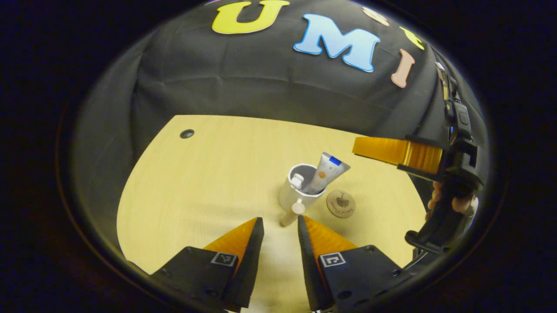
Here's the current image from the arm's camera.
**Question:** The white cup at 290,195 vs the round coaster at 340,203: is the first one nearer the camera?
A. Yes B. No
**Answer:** A.

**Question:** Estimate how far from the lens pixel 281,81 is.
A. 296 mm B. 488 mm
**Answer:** B.

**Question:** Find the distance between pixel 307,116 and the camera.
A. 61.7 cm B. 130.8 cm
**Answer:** A.

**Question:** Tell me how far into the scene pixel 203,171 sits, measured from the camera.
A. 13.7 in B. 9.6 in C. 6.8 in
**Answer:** A.

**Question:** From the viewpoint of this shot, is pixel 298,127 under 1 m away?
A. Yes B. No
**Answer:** A.

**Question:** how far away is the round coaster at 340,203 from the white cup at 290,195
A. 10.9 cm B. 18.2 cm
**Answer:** B.

